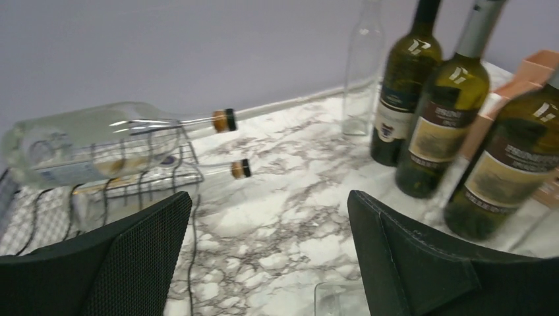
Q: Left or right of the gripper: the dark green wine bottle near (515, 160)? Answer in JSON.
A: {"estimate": "right"}
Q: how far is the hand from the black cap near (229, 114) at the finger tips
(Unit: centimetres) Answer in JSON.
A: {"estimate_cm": 21.9}
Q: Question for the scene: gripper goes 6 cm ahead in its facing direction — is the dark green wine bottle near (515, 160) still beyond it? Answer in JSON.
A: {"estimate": true}
